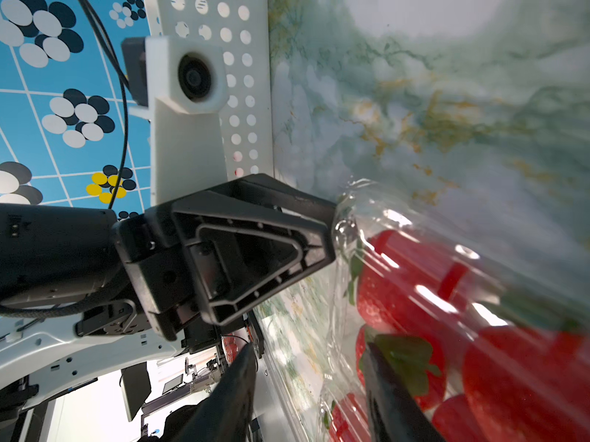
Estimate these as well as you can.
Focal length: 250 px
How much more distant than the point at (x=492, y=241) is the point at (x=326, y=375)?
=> Roughly 15.3 cm.
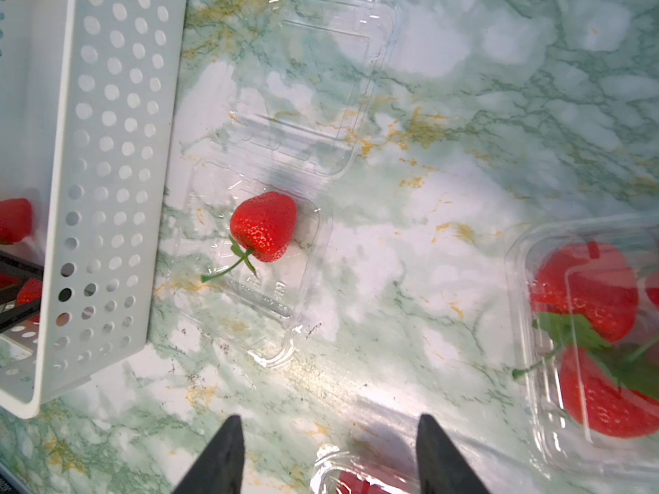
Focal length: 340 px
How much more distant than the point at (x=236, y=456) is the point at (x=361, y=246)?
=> Roughly 12.9 cm.
